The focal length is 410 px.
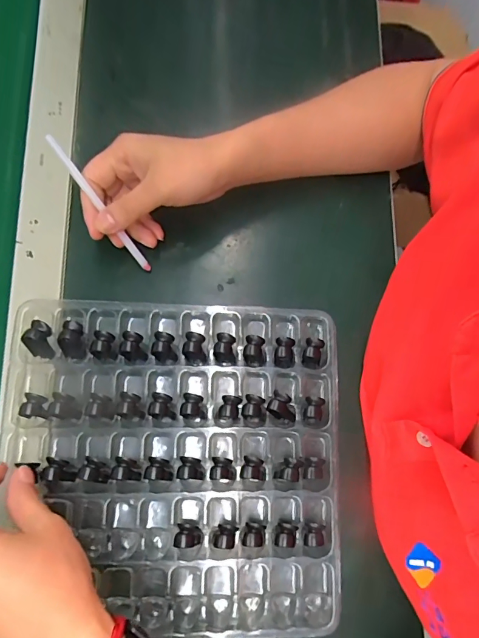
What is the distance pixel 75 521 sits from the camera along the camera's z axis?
30.4 centimetres

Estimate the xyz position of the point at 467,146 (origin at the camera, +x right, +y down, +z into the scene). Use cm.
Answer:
(15.3, -11.3, 28.1)

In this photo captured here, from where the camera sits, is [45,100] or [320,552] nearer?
[320,552]

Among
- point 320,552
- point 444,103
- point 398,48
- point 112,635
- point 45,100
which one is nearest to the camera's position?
point 112,635

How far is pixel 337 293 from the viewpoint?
385 mm

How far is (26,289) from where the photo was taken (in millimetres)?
385

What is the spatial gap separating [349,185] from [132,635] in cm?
40.6

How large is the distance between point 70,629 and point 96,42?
520 millimetres

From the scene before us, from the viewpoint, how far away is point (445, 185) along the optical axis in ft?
0.96

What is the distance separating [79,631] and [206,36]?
60.3 cm

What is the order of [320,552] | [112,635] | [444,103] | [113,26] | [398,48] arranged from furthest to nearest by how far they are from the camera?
[398,48]
[113,26]
[444,103]
[320,552]
[112,635]

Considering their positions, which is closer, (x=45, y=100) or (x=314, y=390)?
(x=314, y=390)

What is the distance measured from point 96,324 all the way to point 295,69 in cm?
35.7

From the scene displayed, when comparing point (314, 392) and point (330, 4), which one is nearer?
point (314, 392)

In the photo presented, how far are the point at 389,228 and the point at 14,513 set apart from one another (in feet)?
1.27

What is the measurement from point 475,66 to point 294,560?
1.279 feet

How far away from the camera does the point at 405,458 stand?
261 millimetres

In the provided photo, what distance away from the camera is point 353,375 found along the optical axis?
0.38 m

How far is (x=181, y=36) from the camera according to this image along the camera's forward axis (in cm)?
54.8

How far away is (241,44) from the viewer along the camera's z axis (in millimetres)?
533

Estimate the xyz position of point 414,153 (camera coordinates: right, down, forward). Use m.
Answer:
(0.166, -0.152, 0.399)

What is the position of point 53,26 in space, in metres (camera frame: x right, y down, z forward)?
(-0.181, -0.284, 0.485)

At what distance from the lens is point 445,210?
272mm
